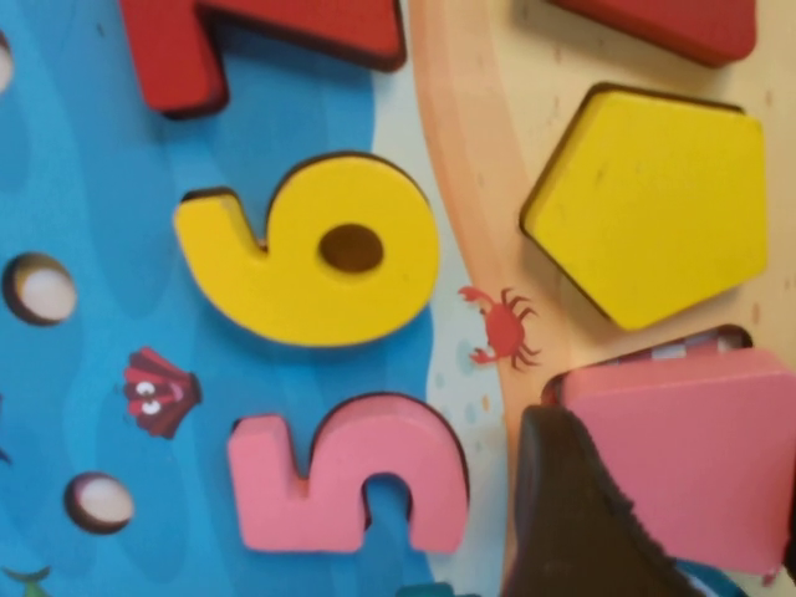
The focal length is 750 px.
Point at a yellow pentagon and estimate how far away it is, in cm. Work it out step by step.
Position in the image: (647, 218)
Edges: (556, 149), (764, 265)
Apparent size = √((764 - 556)² + (265 - 149)²) = 238 px
Real size ≈ 3.5 cm
Distance from the camera = focal length · real size / apparent size = 750 · 3.5 / 238 = 11.0 cm
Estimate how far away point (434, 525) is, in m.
0.124
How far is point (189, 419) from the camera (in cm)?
12.8
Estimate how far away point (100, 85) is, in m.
0.115
